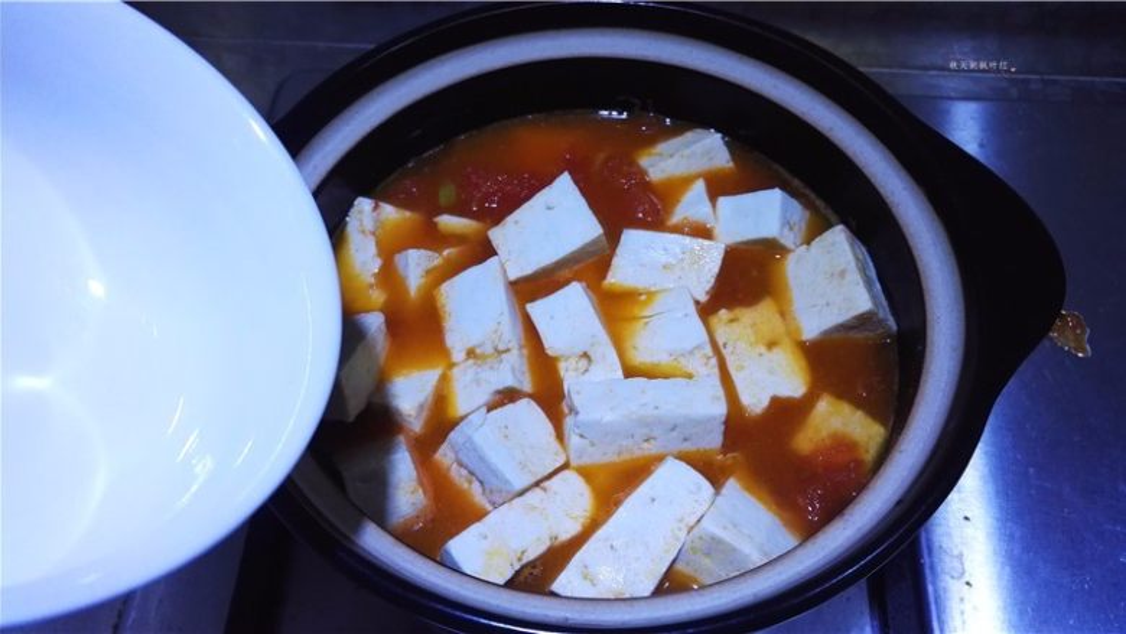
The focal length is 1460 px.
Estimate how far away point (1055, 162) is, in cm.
52.2
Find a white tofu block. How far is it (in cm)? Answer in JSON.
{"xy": [643, 418], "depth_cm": 42.6}
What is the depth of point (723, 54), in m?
0.464
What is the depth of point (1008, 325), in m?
0.396
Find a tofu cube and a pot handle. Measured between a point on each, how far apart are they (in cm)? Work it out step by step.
Tofu cube: pixel (638, 536), depth ≈ 41.8 cm
Pot handle: pixel (996, 263), depth ≈ 40.8 cm
Difference in the image plane ≈ 12.6 cm
Depth difference = 41.8 - 40.8 = 1.0 cm
Total distance = √(difference in the image plane² + depth difference²) = √(12.6² + 1.0²) = 12.6 cm
